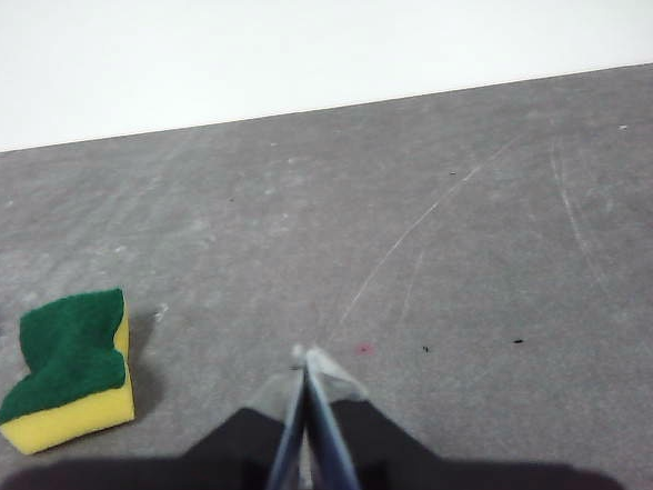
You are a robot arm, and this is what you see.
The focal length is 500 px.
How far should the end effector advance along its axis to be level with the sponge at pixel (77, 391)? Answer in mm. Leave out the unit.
122
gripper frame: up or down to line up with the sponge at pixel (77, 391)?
down
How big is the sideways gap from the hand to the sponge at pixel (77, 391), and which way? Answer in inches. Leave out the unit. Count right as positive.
-4.8
